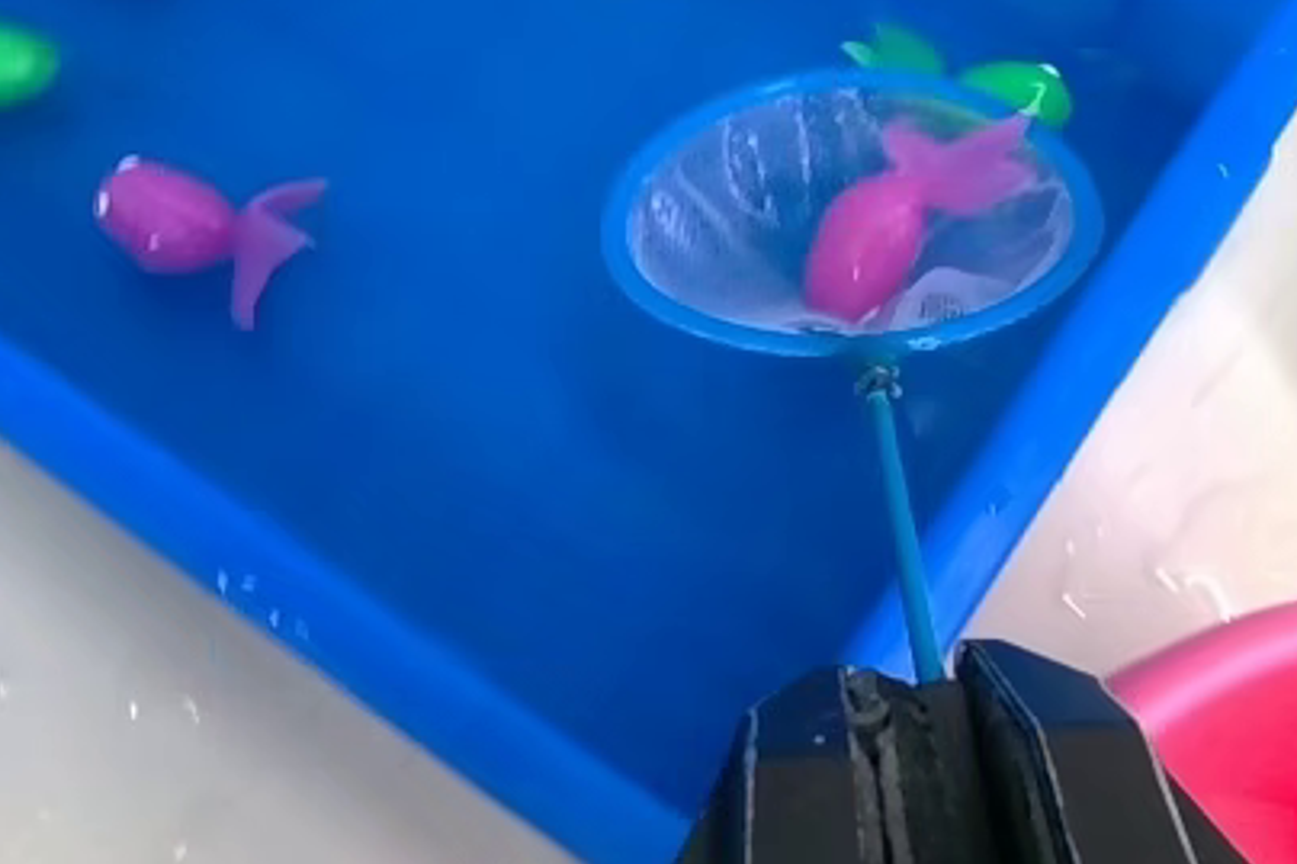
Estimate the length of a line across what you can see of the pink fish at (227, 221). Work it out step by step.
Actual size ≈ 3.2 cm
Edge pixels: (125, 159), (287, 258)
Apparent size = sqrt((287 - 125)^2 + (258 - 159)^2) = 190 px
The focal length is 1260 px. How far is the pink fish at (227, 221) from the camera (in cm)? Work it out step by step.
Depth = focal length * actual size / apparent size = 1260 * 3.2 / 190 = 21.2 cm
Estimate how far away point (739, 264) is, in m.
0.194
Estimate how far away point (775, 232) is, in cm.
19.7
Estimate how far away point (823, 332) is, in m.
0.184
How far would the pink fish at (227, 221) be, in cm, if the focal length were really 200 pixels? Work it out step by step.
Depth = focal length * actual size / apparent size = 200 * 3.2 / 190 = 3.4 cm
